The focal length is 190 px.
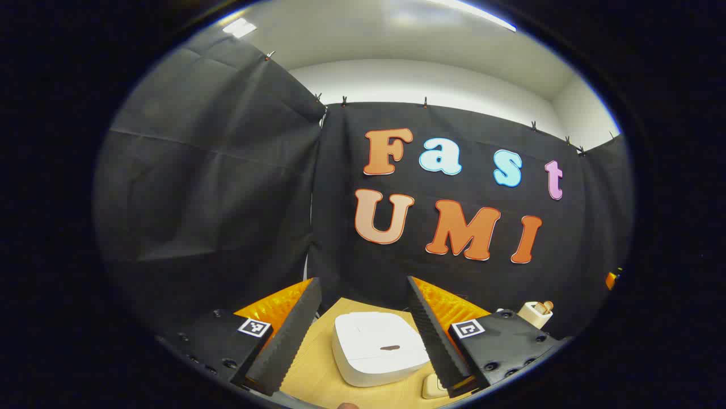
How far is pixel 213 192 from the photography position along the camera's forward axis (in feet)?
1.631

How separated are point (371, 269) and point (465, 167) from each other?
776 millimetres

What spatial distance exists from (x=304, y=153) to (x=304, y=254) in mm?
701

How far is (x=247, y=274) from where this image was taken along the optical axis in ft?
2.165

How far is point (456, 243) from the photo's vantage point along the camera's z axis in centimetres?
78.8

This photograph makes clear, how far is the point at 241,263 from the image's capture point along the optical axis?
633 mm

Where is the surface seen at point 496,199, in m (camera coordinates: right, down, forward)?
(0.662, -0.025, 0.734)

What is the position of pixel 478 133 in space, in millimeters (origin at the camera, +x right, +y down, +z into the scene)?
(615, -428, 763)

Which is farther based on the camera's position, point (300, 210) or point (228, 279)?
point (300, 210)

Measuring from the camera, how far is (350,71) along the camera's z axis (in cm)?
97.5

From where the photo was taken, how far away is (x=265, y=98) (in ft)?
1.988

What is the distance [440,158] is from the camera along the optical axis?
2.706 feet

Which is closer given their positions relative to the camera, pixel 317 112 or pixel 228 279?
pixel 228 279

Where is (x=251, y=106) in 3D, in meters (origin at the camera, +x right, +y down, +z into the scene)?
(-0.485, -0.477, 0.562)

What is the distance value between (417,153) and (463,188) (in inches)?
12.12

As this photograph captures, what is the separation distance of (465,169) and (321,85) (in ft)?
3.930

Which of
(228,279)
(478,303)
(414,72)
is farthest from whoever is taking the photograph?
(414,72)

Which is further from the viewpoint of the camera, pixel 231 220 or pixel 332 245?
pixel 332 245

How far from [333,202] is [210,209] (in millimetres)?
658

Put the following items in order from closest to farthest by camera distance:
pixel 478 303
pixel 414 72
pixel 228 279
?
pixel 228 279
pixel 478 303
pixel 414 72

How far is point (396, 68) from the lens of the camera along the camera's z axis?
92.7cm

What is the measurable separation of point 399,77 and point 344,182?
2.945 feet

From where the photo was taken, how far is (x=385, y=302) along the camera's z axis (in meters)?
0.888
